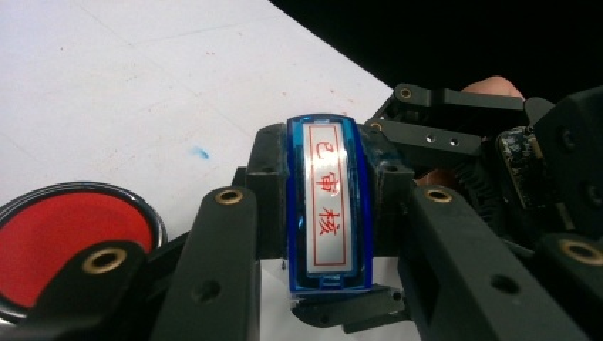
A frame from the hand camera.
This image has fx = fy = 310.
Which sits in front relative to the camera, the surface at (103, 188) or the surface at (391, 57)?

The surface at (103, 188).

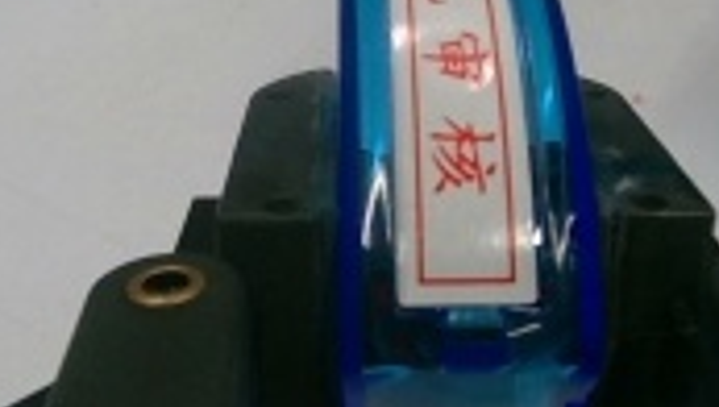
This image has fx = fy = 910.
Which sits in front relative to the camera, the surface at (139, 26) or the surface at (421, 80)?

The surface at (421, 80).

